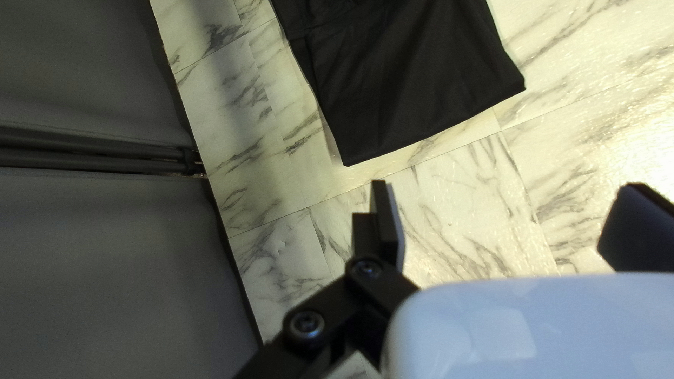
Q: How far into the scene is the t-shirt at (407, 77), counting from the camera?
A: Depth: 548 mm.
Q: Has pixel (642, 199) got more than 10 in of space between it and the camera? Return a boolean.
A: False
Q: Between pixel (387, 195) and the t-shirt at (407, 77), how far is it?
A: It comes to 461 mm.
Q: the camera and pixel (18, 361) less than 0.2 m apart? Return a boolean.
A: False
